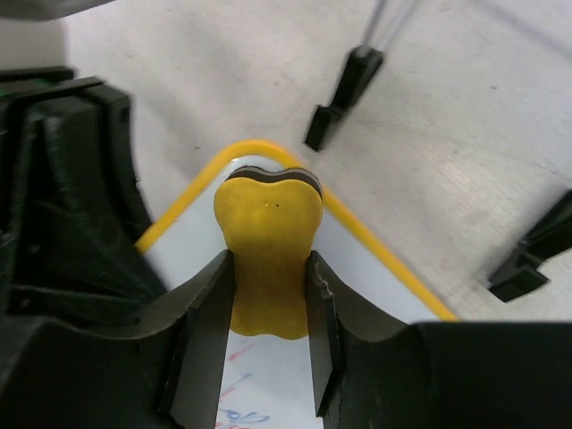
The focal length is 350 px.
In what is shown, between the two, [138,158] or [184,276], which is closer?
[184,276]

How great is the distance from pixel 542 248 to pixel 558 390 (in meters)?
0.201

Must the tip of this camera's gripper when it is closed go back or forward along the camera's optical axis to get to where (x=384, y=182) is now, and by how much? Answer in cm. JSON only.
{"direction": "forward", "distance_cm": 8.8}

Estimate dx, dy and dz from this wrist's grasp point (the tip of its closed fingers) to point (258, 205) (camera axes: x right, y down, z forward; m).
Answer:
(-0.004, -0.022, -0.024)

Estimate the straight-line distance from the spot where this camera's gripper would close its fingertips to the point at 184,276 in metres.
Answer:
0.047

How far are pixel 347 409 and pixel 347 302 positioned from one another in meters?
0.028

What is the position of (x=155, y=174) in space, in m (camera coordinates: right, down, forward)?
(-0.112, -0.039, 0.300)

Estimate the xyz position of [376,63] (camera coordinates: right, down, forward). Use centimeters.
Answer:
(5.6, -9.7, 21.7)

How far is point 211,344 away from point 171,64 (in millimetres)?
255

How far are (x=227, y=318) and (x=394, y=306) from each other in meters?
0.084

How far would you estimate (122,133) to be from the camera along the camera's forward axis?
0.490 ft

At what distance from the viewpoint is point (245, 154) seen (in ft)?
0.448

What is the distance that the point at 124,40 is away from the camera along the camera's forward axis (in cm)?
29.7

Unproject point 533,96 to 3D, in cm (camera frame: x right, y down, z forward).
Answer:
(14.6, -7.3, 20.4)

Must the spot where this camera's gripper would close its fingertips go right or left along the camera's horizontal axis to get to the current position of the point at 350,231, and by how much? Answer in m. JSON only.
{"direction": "right", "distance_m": 0.034}

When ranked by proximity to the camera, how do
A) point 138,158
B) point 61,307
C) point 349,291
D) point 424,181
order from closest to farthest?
point 349,291 → point 61,307 → point 424,181 → point 138,158

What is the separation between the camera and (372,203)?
0.793ft

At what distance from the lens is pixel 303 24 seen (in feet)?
0.804

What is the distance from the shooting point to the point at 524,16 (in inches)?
7.95

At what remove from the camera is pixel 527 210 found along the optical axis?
0.211m

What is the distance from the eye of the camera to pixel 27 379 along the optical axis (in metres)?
0.035

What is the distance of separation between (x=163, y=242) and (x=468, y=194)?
185 mm

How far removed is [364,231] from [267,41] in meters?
0.176

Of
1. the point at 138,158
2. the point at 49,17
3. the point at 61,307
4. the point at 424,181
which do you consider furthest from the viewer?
the point at 138,158

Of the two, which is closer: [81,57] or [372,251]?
[372,251]

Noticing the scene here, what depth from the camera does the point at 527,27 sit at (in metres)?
0.202
